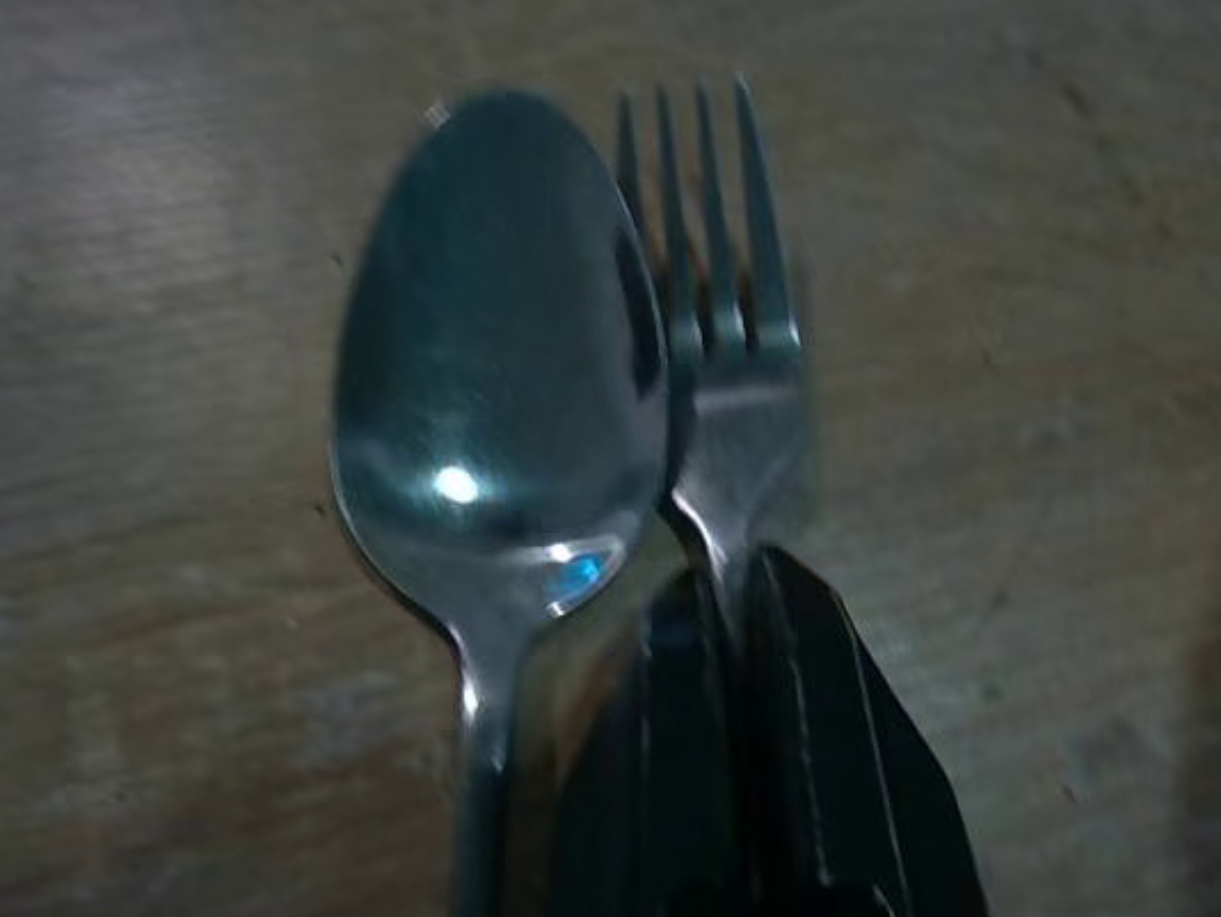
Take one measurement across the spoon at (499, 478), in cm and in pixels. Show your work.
Physical size ≈ 9.3 cm
Endpoints: (499, 92), (499, 906)
Apparent size = 906 − 92 = 814 px
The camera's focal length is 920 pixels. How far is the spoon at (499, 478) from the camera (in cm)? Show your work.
Distance = focal length × physical size / apparent size = 920 × 9.3 / 814 = 10.5 cm
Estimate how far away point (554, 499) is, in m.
0.10
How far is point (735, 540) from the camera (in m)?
0.10
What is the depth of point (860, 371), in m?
0.12
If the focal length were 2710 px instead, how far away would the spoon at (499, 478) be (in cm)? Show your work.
Distance = focal length × physical size / apparent size = 2710 × 9.3 / 814 = 31.0 cm
